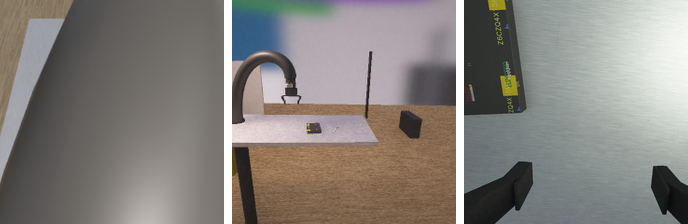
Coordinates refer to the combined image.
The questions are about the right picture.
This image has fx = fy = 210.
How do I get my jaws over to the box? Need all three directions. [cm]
13.3 centimetres left / 7.5 centimetres up / 13.3 centimetres forward
